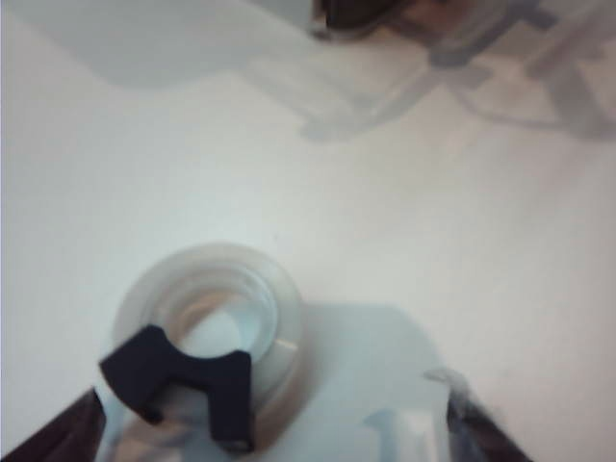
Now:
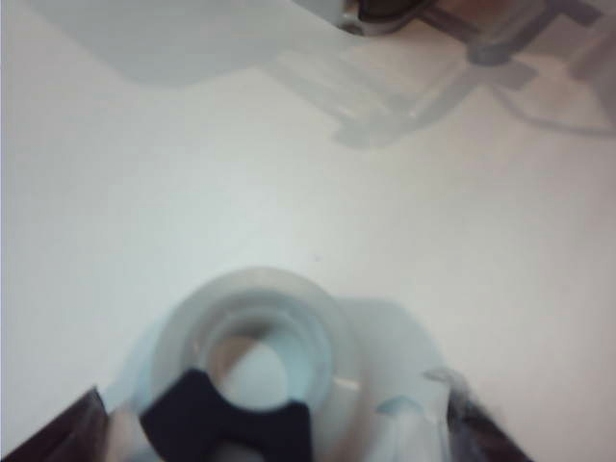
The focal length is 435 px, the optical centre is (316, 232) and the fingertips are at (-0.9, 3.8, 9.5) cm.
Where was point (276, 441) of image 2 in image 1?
[219, 383]
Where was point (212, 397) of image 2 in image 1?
[164, 347]
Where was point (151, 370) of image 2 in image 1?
[114, 328]
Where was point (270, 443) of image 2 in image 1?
[215, 384]
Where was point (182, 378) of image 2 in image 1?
[139, 332]
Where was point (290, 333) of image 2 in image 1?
[245, 300]
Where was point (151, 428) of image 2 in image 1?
[110, 373]
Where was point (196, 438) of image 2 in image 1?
[149, 381]
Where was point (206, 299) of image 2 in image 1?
[167, 268]
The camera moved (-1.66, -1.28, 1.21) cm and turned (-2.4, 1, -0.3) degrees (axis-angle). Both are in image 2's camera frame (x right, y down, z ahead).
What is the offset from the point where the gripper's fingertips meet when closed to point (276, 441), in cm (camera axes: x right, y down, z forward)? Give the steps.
In image 1: (219, 383)
Lens distortion: small
Without the rotation = (219, 383) rotated by (2.4, -1, 0.3) degrees = (212, 363)
Disparity in y = 363 − 441 = -78 px
Pixels from centre = 363 − 232 = 131 px
Depth = (focal length × move down − pixels from centre × move ahead) / disparity = (435 × (-1.28) − 131 × 1.21) / (-78) = (-556.8 − 158.51) / (-78) = -715.31 / (-78) = 9.2 cm
Right of the camera = (x − centre x) × depth / focal length = (276 − 316) × 9.2 / 435 = -0.8 cm
Down from the camera = (y − centre y) × depth / focal length = (441 − 232) × 9.2 / 435 = 4.4 cm
Offset = (right, down, depth) − fingertips = (-0.8, 4.4, 9.2) − (-0.9, 3.8, 9.5) = (0.1, 0.6, -0.3) cm
Is that point where the fingertips would close? yes
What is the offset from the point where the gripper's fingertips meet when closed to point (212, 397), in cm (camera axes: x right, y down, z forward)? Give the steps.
In image 1: (164, 347)
Lens distortion: small
Without the rotation = (164, 347) rotated by (2.4, -1, 0.3) degrees = (156, 328)
Disparity in y = 328 − 397 = -69 px
Pixels from centre = 328 − 232 = 96 px
Depth = (focal length × move down − pixels from centre × move ahead) / disparity = (435 × (-1.28) − 96 × 1.21) / (-69) = (-556.8 − 116.16) / (-69) = -672.96 / (-69) = 9.8 cm
Right of the camera = (x − centre x) × depth / focal length = (212 − 316) × 9.8 / 435 = -2.3 cm
Down from the camera = (y − centre y) × depth / focal length = (397 − 232) × 9.8 / 435 = 3.7 cm
Offset = (right, down, depth) − fingertips = (-2.3, 3.7, 9.8) − (-0.9, 3.8, 9.5) = (-1.4, -0.1, 0.3) cm
Is that point where the fingertips would close? yes
